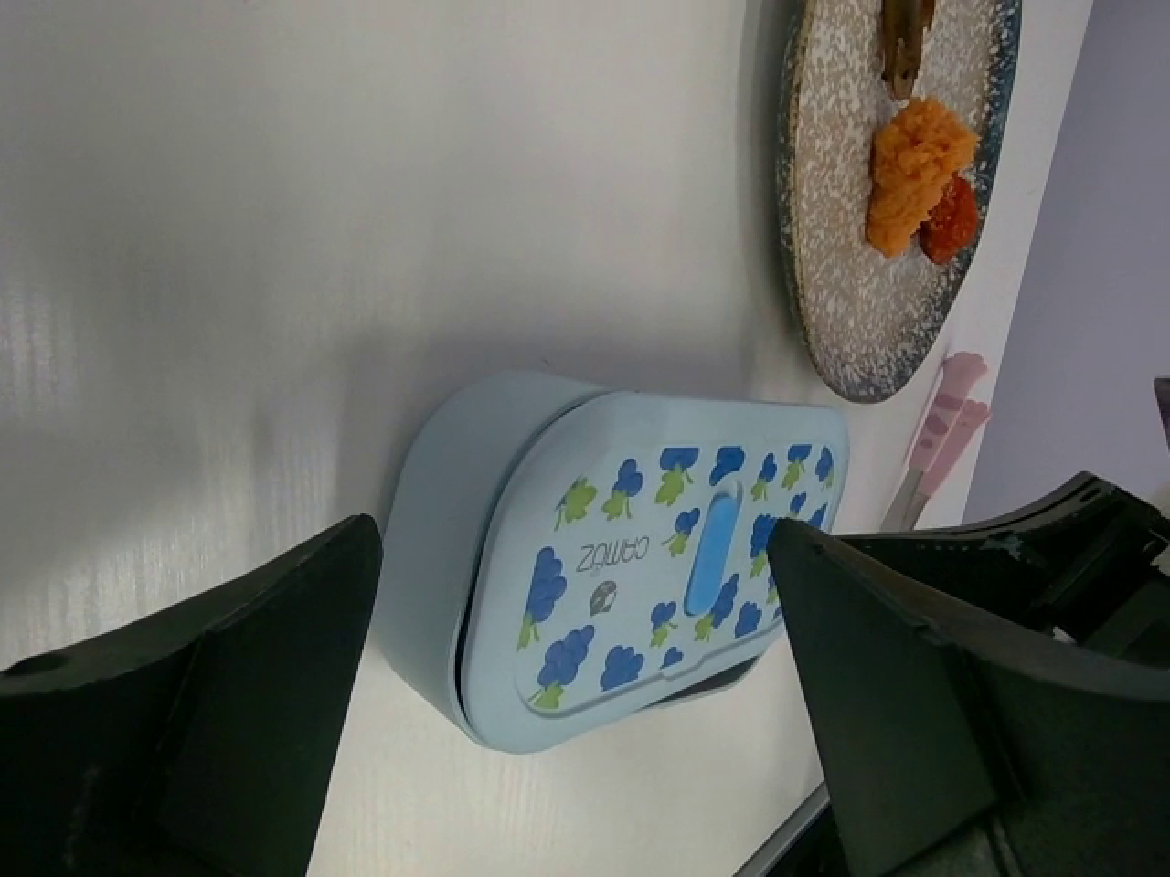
Q: I need the width of the food near x=927, y=145. Report lengths in centimeters. Number only.
A: 4.0
Q: Give an estimate of the distance between the plate near x=871, y=311 and the food near x=927, y=145. Report lengths in centimeters. Number only.
A: 9.2
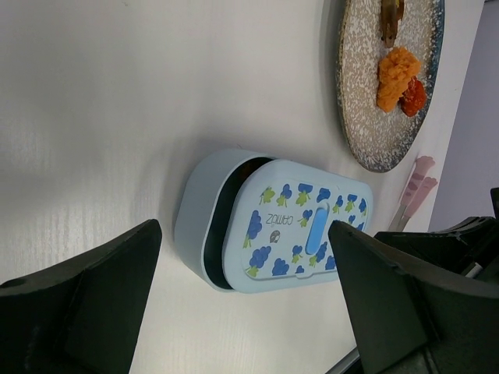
Q: Give an estimate of the distance between the food near x=399, y=66 and the plate near x=380, y=136. Report lengths in centimeters. Number only.
A: 9.3
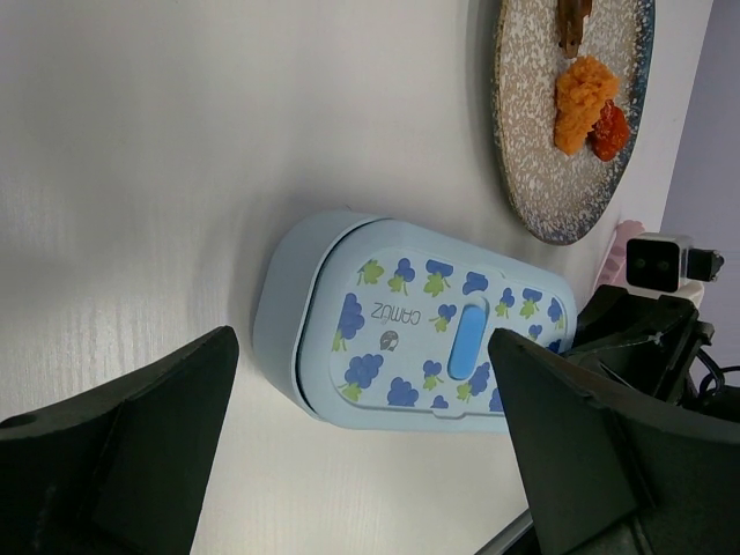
Q: Give an estimate of the distance between the pale-blue lunch box near x=382, y=311 and the plate near x=561, y=193. Report lengths in centimeters. Number only.
A: 26.6
